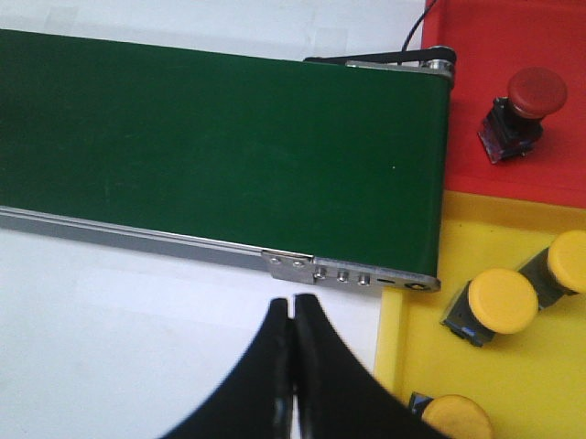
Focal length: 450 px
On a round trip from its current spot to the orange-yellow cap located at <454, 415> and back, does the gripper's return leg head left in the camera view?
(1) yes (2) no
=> 1
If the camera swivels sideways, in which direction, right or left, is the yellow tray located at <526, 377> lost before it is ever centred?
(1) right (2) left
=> 2
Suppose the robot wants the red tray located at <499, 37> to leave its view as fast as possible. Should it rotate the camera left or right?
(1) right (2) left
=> 2
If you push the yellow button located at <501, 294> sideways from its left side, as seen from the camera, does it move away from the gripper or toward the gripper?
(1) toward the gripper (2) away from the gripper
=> 2
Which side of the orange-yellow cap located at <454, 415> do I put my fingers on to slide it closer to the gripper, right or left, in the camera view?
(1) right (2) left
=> 1
